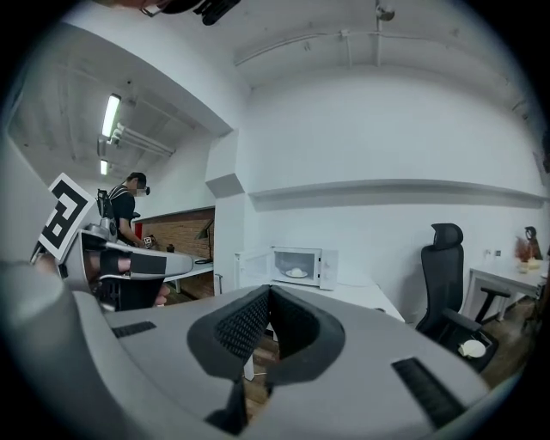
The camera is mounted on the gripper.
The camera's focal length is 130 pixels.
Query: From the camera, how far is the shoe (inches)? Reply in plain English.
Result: There isn't a shoe in this view.
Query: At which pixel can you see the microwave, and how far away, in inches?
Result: (298, 265), 35.2 in
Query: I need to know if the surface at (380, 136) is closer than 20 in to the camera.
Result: No
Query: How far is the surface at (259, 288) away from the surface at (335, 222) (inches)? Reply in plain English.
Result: That's roughly 39.8 in.
